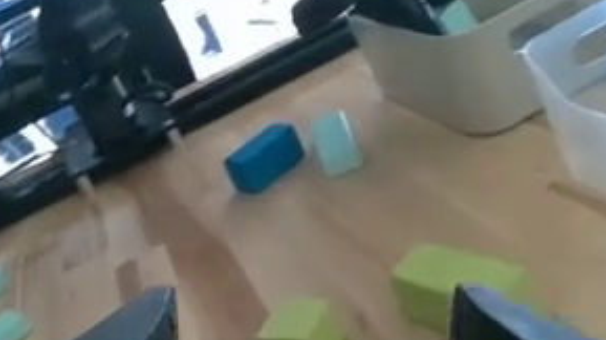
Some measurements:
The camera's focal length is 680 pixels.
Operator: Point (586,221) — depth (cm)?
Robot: 38
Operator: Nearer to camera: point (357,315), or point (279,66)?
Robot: point (357,315)
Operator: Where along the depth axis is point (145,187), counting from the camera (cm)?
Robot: 66
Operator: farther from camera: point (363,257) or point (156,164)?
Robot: point (156,164)
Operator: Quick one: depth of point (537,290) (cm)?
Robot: 34
